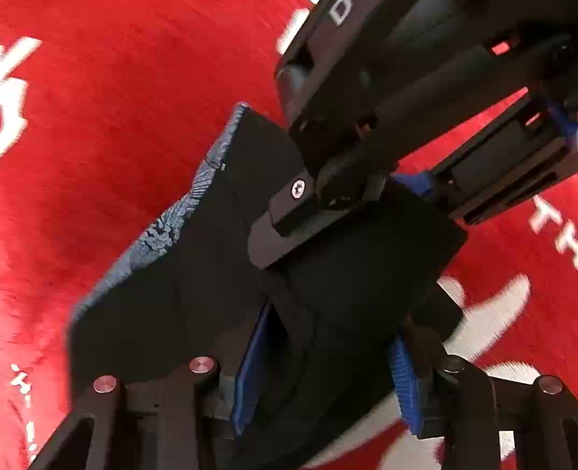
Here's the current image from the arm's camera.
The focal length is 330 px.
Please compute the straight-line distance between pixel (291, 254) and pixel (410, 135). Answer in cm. 5.5 centimeters
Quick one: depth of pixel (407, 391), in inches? 2.9 inches
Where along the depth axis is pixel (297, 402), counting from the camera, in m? 0.108 meters
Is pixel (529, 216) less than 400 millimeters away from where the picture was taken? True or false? True
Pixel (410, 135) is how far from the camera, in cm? 6.5 centimeters
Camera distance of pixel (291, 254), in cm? 10.6 centimeters
